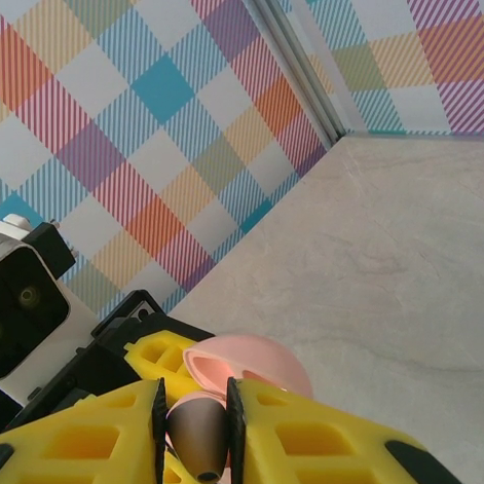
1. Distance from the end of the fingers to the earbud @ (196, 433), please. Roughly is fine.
Measured from the fingertips, the earbud @ (196, 433) is 1 centimeter away.
